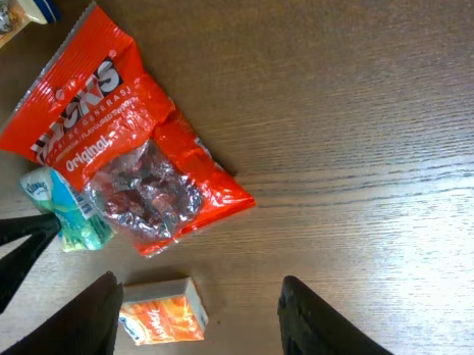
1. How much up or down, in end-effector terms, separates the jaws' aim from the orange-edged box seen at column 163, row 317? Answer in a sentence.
For the arm to point straight at the orange-edged box seen at column 163, row 317, its up/down shift in the gripper's own frame is 16 cm down.
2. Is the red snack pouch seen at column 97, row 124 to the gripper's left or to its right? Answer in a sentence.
To center on the red snack pouch seen at column 97, row 124, the arm must translate left.
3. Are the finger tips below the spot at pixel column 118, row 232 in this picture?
Yes.
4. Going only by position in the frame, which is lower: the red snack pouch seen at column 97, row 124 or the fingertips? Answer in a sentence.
The fingertips are lower in the frame.
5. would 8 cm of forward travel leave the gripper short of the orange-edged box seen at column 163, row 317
Yes
